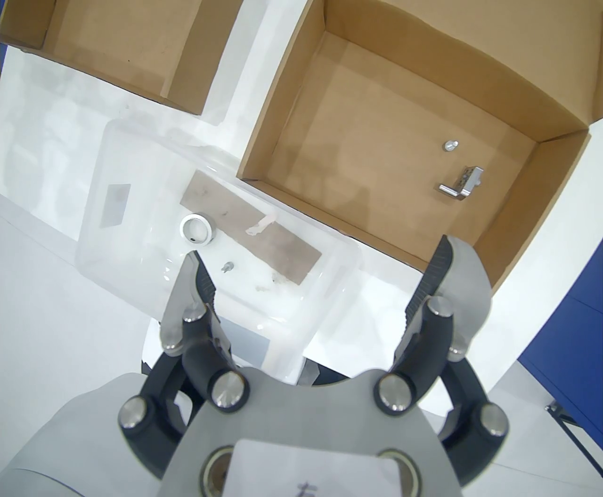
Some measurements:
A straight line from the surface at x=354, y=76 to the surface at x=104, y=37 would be 36.6 cm long.
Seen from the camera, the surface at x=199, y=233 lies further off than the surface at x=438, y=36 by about 12.4 cm.
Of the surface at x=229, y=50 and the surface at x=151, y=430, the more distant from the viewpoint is the surface at x=229, y=50.
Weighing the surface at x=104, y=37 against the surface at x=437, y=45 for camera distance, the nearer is the surface at x=437, y=45.
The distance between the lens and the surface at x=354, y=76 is 27.2 cm.
